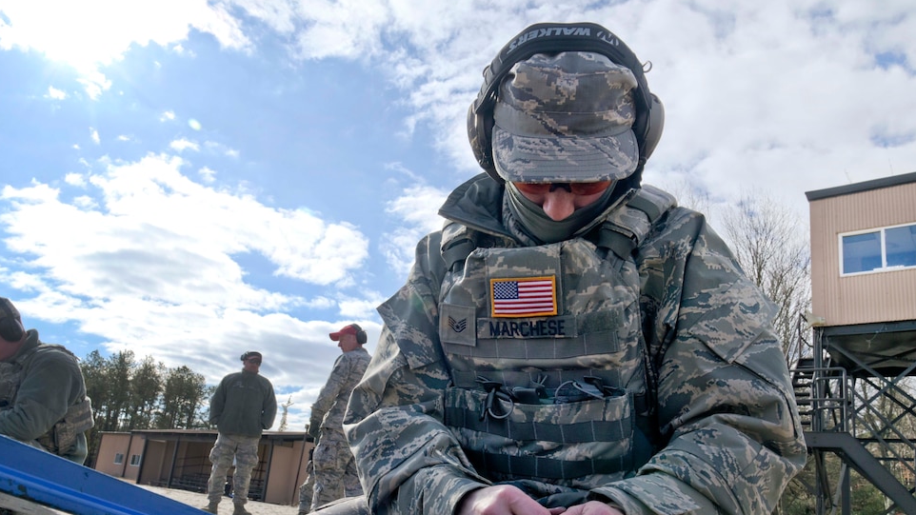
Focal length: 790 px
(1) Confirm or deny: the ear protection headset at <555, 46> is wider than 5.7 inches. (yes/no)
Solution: Yes
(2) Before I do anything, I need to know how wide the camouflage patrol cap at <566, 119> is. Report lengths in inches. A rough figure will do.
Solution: ~7 inches
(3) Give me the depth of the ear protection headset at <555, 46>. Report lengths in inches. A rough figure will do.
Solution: ~38 inches
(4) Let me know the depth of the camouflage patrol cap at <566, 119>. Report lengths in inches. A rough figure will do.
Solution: ~36 inches
